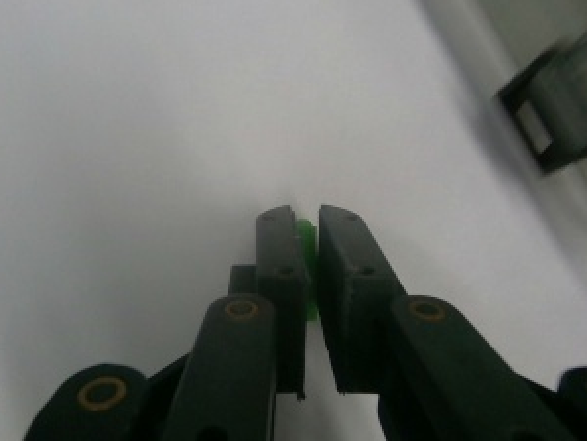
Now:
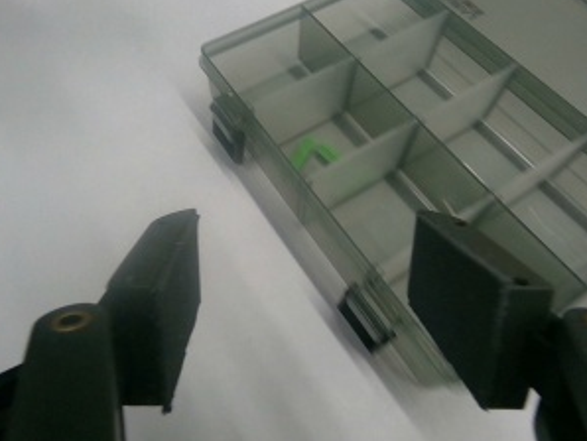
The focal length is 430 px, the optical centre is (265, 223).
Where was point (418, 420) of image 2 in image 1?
[586, 282]
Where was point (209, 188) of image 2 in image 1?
out of view
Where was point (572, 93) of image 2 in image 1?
out of view
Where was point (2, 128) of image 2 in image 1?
out of view
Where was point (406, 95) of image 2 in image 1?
out of view
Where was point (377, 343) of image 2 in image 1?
[567, 155]
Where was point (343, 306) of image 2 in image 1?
[513, 94]
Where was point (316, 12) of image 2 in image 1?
out of view
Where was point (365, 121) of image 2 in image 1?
out of view
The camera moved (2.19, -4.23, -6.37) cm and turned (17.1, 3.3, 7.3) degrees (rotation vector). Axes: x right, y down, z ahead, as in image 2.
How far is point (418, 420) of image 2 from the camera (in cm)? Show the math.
Match in image 1: (586, 282)
Lens distortion: small
Corrected for the turn = (586, 282) rotated by (-17.1, -3.3, -7.3) degrees = (584, 373)
Shift in x = 584 - 418 = 166 px
Pixels from centre = 584 - 265 = 319 px
Depth = (focal length × move right - pixels from centre × move ahead) / shift = (430 × 2.19 - 319 × (-6.37)) / 166 = (941.7 - (-2032.03)) / 166 = 2973.73 / 166 = 17.9 cm
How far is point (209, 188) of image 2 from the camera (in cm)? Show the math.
Match in image 1: out of view, so can't triangulate
Estimated depth ≈ 23.0 cm
